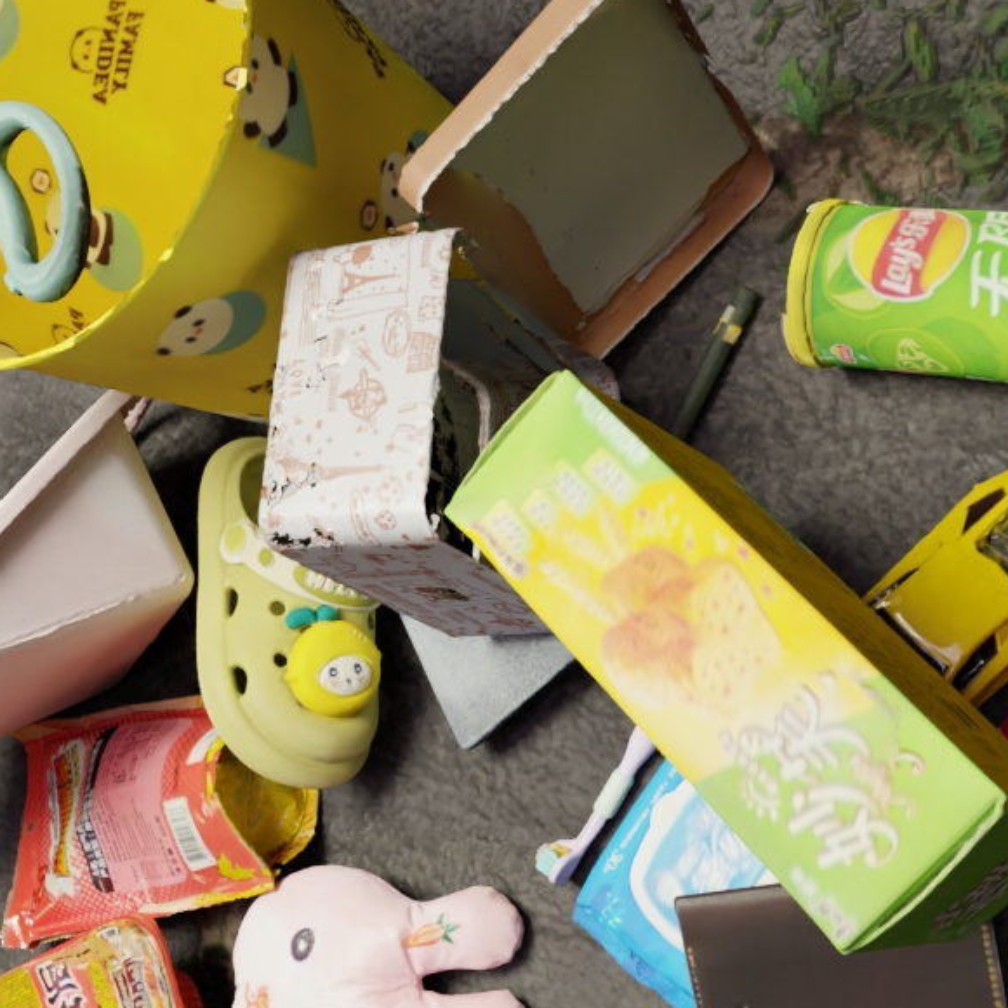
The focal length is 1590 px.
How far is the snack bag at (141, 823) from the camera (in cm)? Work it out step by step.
Edge pixels: (15, 867), (319, 797)
Real span ~ 16.9 cm
Span in pixels = sqrt((319 - 15)**2 + (867 - 797)**2) = 312 px
Distance = focal length * real span / span in pixels = 1590 * 16.9 / 312 = 86.1 cm
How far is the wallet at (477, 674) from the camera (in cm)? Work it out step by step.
Edge pixels: (417, 657), (572, 657)
Real span ~ 7.6 cm
Span in pixels = 572 - 417 = 155 px
Distance = focal length * real span / span in pixels = 1590 * 7.6 / 155 = 78.0 cm
